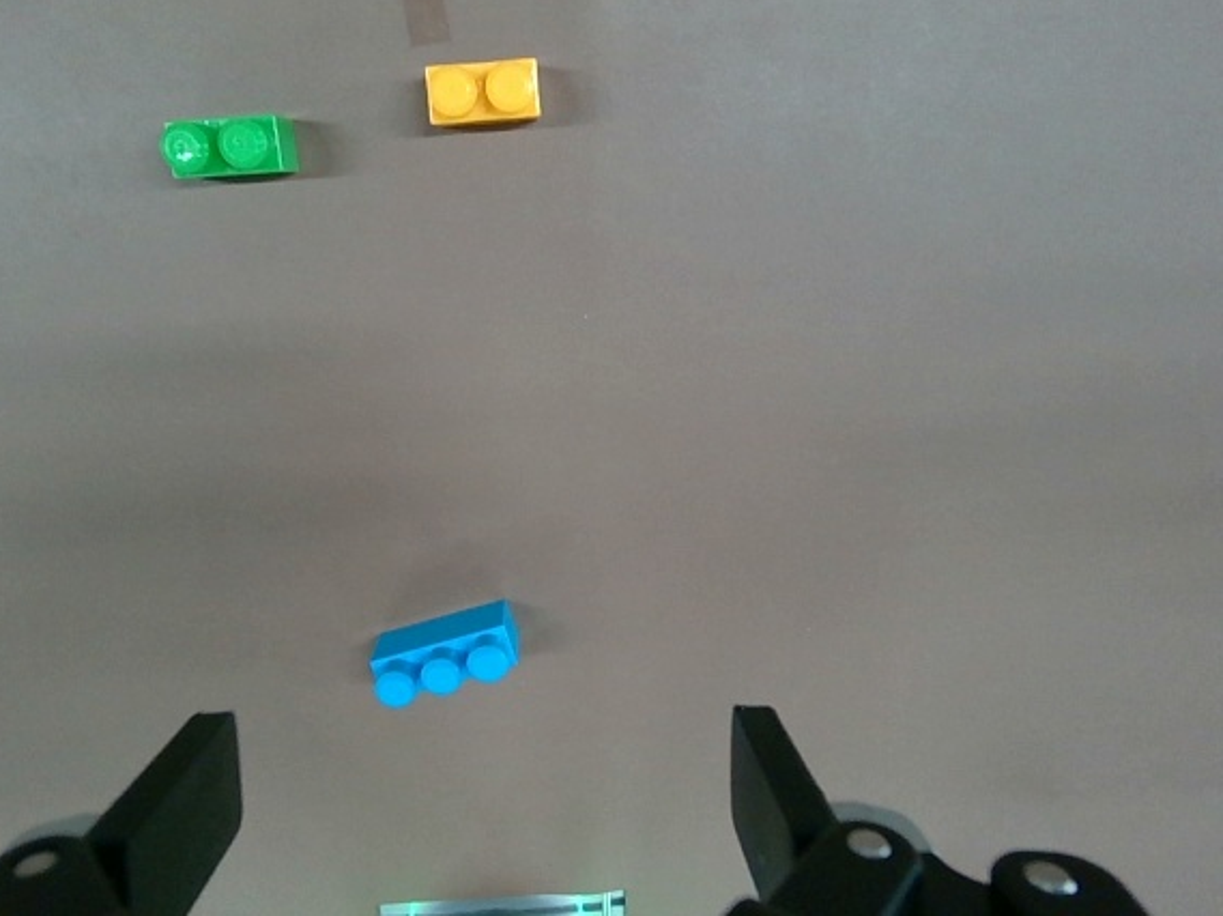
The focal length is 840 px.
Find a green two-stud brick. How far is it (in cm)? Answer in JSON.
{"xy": [231, 147], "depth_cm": 45.9}
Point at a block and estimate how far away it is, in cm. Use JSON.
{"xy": [441, 652], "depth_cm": 55.0}
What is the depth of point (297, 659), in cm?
59.5
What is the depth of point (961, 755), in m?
0.630
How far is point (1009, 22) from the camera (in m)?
0.494
